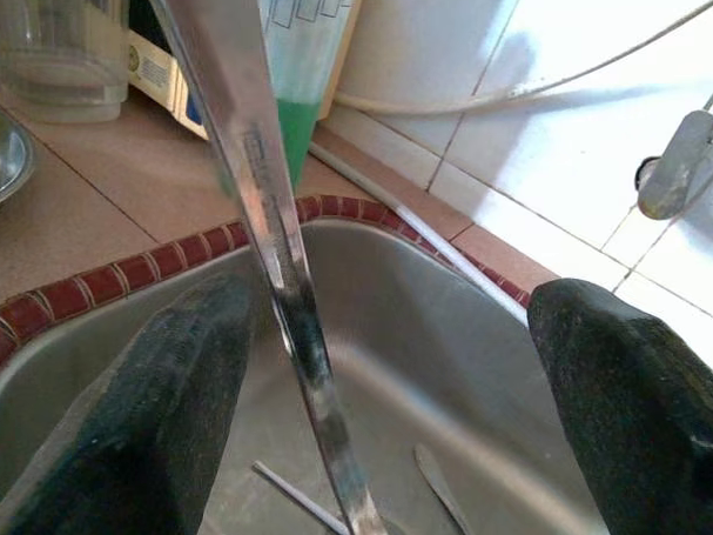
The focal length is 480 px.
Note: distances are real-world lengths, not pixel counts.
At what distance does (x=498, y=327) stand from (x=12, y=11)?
404 millimetres

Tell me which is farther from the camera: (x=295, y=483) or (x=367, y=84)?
(x=367, y=84)

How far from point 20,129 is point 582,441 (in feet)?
0.996

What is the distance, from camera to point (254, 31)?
69 mm

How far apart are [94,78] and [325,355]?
1.081 ft

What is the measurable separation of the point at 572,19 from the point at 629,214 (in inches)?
6.05

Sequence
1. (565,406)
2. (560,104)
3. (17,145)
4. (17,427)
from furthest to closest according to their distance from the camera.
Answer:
(560,104), (17,145), (17,427), (565,406)

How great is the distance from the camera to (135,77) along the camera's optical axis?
1.168 feet

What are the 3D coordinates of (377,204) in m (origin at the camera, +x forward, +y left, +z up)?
(0.397, -0.018, 0.053)

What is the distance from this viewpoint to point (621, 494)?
2.77 inches

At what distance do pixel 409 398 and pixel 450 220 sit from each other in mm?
161

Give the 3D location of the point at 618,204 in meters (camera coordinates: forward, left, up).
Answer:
(0.370, -0.206, 0.050)

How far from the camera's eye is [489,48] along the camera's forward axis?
15.09 inches

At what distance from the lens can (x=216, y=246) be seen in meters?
0.293

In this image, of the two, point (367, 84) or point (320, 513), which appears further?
point (367, 84)

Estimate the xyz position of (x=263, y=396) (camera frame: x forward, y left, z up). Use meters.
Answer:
(0.386, 0.076, -0.106)

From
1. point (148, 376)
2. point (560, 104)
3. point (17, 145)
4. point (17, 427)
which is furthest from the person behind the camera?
point (560, 104)

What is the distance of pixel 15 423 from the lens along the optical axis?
0.198 meters

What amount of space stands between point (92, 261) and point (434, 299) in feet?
0.805

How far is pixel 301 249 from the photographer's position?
0.095m

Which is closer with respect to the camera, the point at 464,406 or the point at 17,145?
the point at 17,145

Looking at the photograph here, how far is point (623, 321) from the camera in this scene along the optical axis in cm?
7.4

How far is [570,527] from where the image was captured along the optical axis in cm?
36.7
